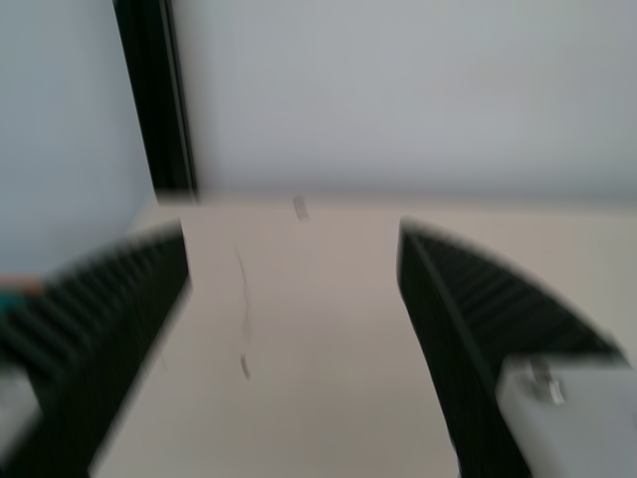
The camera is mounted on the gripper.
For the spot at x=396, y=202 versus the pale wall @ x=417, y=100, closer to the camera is the pale wall @ x=417, y=100.
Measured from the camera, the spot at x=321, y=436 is 24.2 cm away.
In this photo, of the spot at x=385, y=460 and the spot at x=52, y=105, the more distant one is the spot at x=52, y=105.
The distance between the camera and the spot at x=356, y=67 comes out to 41.7 cm.
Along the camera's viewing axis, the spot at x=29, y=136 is 44.6 cm out.
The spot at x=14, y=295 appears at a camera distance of 38.2 cm.
